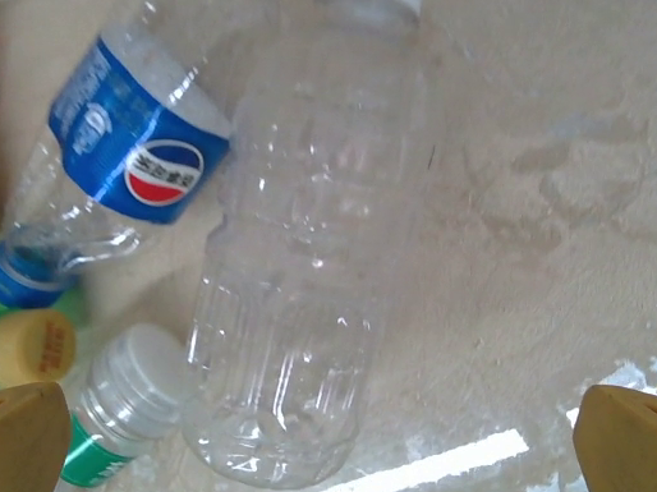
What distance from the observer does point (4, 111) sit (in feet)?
0.72

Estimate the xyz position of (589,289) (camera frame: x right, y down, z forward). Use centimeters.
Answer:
(8.8, 1.5, 17.2)

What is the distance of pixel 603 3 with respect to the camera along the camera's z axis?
163 mm

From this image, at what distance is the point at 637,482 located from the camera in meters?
0.08

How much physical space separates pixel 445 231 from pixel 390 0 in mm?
80

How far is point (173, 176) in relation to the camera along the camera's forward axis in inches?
6.65

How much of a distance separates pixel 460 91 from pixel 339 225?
0.07 m

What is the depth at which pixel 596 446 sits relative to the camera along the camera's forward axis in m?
0.09

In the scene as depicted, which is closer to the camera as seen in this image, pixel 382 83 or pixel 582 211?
pixel 382 83

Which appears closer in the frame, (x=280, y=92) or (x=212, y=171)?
(x=280, y=92)

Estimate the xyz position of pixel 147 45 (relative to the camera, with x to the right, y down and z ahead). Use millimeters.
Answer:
(-57, -64, 156)

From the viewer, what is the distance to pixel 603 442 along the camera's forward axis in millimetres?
87

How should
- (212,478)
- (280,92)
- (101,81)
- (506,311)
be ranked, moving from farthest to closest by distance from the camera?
(212,478)
(506,311)
(101,81)
(280,92)

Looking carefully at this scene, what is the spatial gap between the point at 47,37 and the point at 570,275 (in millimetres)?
232

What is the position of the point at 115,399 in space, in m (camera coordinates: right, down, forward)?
(-0.074, 0.054, 0.176)

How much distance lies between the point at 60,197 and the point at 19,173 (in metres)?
0.07

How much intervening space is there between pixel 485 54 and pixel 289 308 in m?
0.11

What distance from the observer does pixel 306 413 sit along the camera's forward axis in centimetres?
14.6

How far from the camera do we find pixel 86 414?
0.17 metres

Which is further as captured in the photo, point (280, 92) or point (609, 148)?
point (609, 148)

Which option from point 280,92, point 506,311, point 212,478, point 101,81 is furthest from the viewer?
point 212,478

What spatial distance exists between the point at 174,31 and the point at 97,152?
46mm

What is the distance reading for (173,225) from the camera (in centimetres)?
20.7
